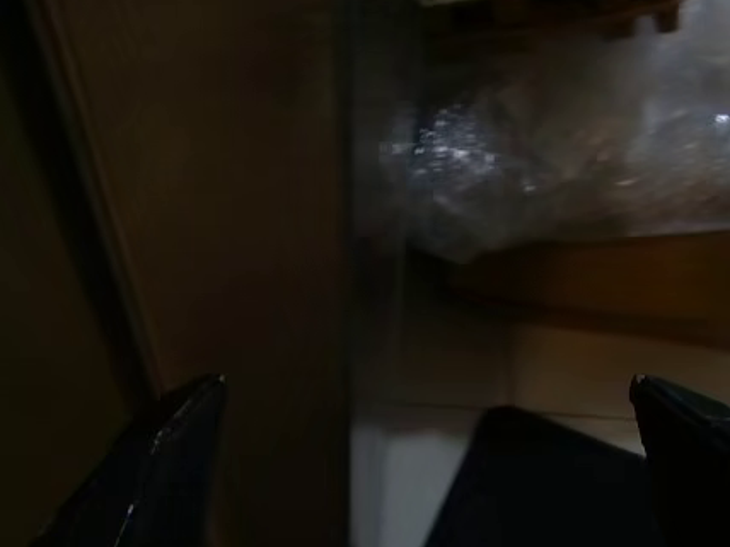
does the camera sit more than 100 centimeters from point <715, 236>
No
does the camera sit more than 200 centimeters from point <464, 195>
No
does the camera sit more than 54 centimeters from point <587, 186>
Yes
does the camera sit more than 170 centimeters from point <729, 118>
No
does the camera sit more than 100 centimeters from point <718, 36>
No
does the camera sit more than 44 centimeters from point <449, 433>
Yes
